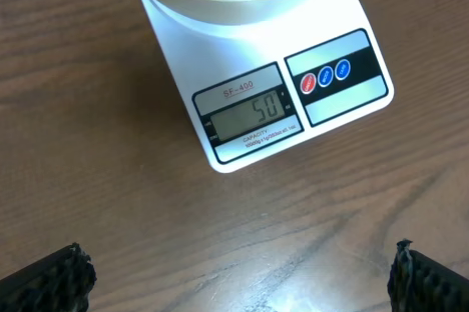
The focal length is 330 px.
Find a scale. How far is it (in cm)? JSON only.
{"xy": [282, 77], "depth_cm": 23.7}
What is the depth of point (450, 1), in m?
0.271
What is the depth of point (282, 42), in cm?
23.8
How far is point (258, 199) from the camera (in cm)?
24.7
